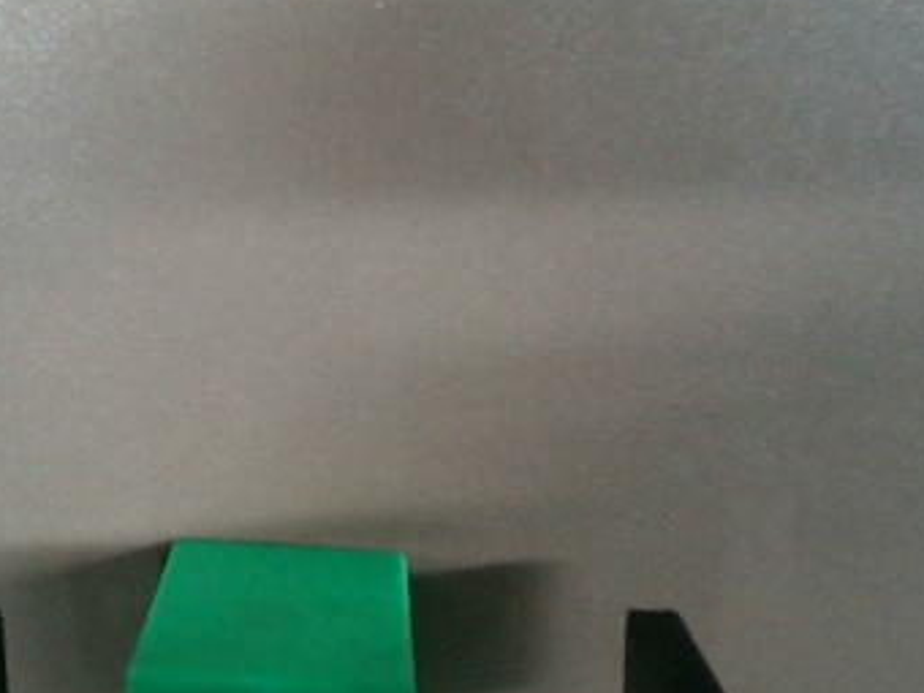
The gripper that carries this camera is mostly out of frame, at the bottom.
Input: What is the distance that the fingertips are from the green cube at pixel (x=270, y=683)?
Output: Distance is 1.6 in.
